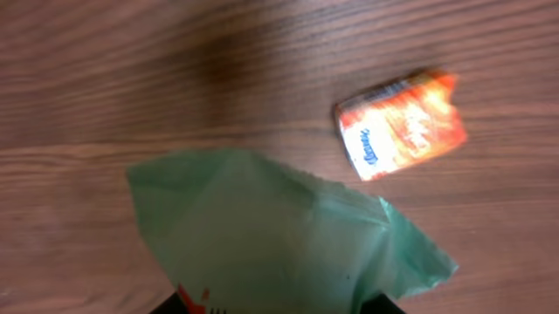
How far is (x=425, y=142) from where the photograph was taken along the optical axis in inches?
7.24

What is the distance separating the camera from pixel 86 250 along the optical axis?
260 mm

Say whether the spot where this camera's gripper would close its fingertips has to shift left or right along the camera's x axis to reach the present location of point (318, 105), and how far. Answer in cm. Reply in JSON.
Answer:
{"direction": "right", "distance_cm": 2.8}

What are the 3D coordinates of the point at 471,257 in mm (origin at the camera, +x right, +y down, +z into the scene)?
(179, 94, 264)

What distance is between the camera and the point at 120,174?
22.6 cm

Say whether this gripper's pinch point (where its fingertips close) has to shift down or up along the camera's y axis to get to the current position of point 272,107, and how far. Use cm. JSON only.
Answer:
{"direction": "up", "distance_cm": 6.9}

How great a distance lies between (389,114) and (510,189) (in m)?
0.144

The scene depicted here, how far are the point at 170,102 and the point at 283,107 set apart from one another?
8.0 cm

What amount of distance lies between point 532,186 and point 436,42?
0.499 feet

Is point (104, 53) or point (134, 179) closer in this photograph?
point (104, 53)

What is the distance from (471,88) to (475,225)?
0.126m

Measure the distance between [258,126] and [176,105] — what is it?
0.060m

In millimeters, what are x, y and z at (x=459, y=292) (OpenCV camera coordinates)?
(182, 137, 284)

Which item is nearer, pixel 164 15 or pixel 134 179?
pixel 164 15

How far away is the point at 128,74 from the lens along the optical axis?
0.192 metres

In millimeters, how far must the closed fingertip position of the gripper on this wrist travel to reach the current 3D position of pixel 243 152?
131

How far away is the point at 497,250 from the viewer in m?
0.261

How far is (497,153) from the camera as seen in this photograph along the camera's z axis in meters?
0.218

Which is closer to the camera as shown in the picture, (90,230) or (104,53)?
(104,53)

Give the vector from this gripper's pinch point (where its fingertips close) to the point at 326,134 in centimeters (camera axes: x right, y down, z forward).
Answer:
(3.5, -5.1, 11.6)

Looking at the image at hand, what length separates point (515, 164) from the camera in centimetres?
22.2

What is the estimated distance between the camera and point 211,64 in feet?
0.622

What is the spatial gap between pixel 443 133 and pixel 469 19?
74mm

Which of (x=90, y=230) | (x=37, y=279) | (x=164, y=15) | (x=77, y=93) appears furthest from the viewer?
(x=37, y=279)

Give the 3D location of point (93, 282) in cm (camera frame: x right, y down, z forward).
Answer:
(-18.6, 12.3, 27.8)

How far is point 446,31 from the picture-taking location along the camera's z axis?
181 mm

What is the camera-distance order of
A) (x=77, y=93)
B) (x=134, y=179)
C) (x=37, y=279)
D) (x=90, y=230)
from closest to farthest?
(x=77, y=93) < (x=134, y=179) < (x=90, y=230) < (x=37, y=279)
